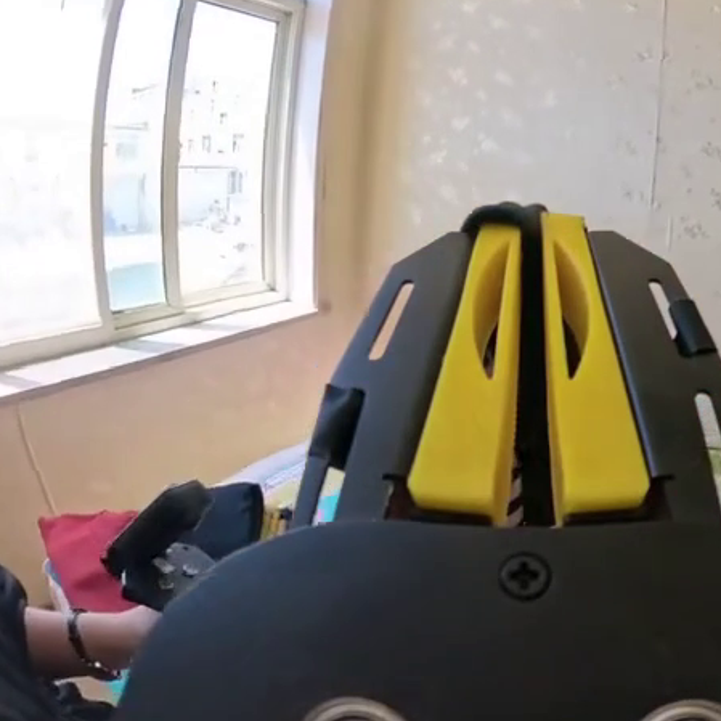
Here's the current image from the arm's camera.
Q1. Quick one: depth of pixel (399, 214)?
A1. 1.90 meters

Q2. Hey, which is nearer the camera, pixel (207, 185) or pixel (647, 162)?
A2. pixel (647, 162)

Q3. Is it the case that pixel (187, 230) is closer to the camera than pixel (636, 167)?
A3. no

